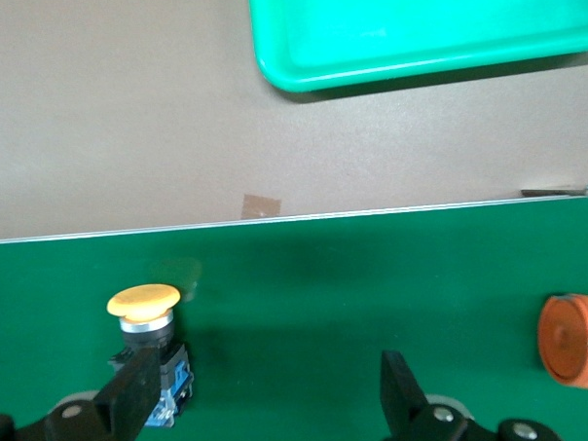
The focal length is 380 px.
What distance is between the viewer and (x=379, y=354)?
0.22 metres

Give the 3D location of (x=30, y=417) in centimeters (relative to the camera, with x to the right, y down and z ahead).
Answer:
(-17.9, 13.4, 25.6)

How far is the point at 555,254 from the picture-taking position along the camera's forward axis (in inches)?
7.92

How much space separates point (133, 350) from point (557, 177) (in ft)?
0.98

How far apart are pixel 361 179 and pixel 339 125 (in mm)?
43

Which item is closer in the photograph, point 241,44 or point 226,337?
point 226,337

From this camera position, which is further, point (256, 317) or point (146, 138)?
point (146, 138)

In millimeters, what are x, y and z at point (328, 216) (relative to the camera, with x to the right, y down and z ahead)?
(20, -2, 217)

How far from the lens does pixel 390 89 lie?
27.0 centimetres

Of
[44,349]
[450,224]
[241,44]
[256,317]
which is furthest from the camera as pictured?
[241,44]

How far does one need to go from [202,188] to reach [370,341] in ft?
0.56

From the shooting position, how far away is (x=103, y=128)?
30.1 cm

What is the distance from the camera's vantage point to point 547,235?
0.20 meters

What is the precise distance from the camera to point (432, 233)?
20.8 centimetres

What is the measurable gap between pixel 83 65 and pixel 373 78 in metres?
0.23

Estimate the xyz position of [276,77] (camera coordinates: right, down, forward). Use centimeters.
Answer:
(-1.1, -9.7, 25.5)

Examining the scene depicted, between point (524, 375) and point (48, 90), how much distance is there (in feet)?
1.29

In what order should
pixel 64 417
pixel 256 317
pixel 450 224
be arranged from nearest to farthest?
pixel 64 417
pixel 450 224
pixel 256 317

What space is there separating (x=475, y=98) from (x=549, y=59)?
5.3cm

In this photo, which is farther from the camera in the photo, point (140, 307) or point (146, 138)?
point (146, 138)

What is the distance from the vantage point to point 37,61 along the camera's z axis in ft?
0.99

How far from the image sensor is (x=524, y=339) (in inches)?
8.19

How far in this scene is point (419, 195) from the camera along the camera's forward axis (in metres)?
0.28
